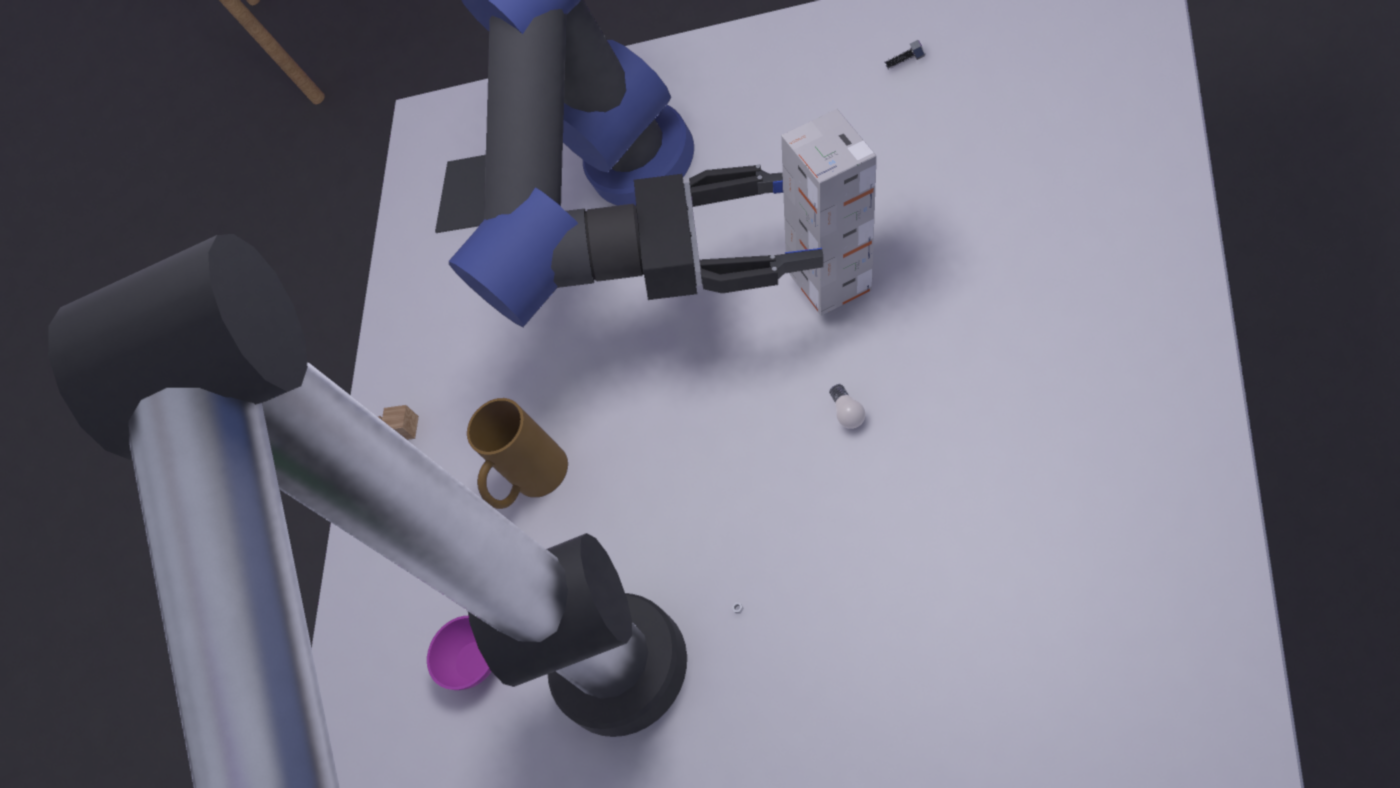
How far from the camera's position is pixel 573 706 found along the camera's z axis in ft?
5.20

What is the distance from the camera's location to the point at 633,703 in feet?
5.13

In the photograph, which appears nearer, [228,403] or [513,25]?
[228,403]

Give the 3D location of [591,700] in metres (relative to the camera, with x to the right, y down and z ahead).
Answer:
(-0.106, 0.300, 1.581)

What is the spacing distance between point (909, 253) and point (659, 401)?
12.34 inches

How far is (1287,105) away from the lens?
7.809 feet

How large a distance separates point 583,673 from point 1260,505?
640 millimetres

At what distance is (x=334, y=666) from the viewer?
1.75 m

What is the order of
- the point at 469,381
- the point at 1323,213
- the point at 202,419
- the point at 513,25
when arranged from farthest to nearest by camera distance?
the point at 1323,213 → the point at 469,381 → the point at 513,25 → the point at 202,419

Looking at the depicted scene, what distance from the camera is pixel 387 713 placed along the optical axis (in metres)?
1.70

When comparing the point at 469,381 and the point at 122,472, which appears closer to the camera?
the point at 469,381

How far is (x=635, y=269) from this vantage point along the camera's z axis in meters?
1.63

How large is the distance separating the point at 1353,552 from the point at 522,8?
1241 mm

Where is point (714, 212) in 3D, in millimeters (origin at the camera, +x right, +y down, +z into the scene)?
(17, -208, 1856)

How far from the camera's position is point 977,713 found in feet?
4.83

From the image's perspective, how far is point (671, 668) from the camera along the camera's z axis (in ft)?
5.14

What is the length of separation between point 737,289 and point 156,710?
4.904ft
